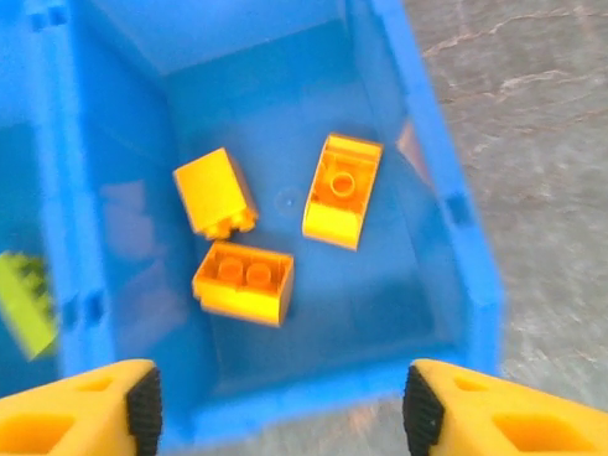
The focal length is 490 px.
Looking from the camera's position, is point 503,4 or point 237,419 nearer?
point 237,419

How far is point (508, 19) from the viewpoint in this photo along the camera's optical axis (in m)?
0.295

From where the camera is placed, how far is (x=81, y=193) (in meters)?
0.194

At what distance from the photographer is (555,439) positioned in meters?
0.073

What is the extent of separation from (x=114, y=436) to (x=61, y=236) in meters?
0.143

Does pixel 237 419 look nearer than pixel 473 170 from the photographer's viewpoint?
Yes

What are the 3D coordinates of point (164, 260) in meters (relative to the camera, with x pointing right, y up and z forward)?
(-0.072, -0.017, 0.247)

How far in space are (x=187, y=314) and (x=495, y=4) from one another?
0.263 meters

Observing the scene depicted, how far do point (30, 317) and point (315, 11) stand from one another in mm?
249

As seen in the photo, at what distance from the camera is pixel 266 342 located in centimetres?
28.3

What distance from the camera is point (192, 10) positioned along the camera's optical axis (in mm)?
266

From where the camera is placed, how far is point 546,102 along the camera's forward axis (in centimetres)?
28.4

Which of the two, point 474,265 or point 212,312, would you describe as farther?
point 212,312

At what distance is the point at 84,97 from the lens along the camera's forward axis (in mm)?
207

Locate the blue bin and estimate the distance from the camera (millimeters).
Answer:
(251, 56), 312 millimeters

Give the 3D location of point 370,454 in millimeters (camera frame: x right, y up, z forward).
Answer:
(36, -121, 268)

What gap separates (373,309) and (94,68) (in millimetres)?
192

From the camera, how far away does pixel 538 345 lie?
10.42 inches
